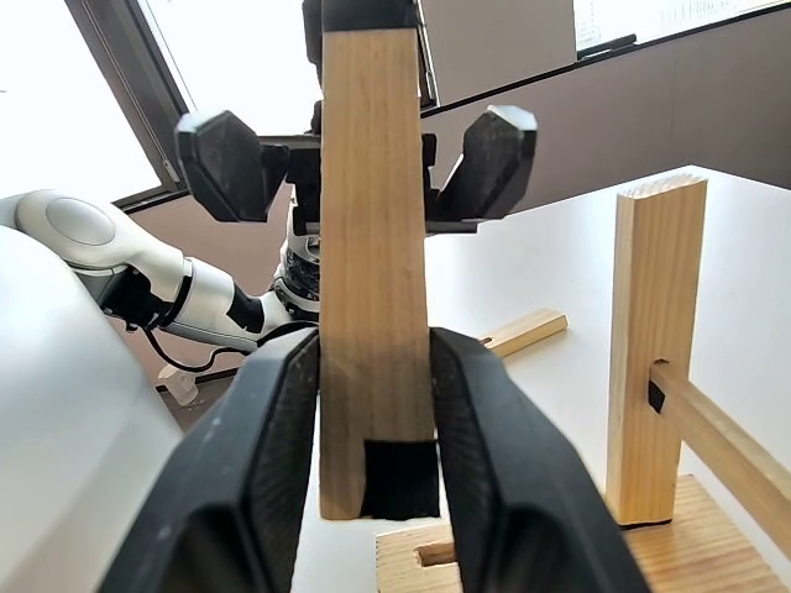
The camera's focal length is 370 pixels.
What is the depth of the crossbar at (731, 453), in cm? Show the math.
Actual size ≈ 2.5 cm
Edge pixels: (711, 471), (751, 436)
Size in pixels = √((751 − 711)² + (471 − 436)²) = 53 px
Depth = focal length × actual size / size in pixels = 370 × 2.5 / 53 = 17.5 cm
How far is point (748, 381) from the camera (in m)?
0.331
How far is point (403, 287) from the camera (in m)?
0.100
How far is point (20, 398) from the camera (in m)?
0.210
